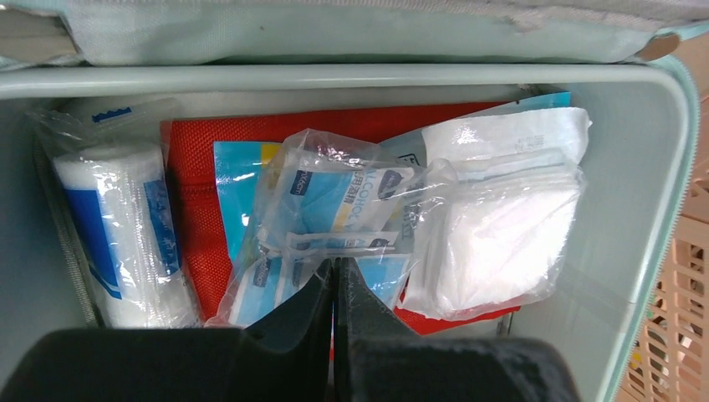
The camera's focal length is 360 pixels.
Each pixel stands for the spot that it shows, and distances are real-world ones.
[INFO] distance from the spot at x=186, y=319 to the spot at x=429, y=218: 10.7 cm
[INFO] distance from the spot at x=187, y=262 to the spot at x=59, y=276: 4.1 cm
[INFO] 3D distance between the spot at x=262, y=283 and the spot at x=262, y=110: 7.0 cm
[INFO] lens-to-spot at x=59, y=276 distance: 12.3 cm
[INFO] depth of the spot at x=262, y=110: 14.8 cm
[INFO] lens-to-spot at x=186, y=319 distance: 14.3 cm
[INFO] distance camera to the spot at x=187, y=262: 14.5 cm
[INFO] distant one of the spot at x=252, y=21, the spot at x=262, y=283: the spot at x=262, y=283
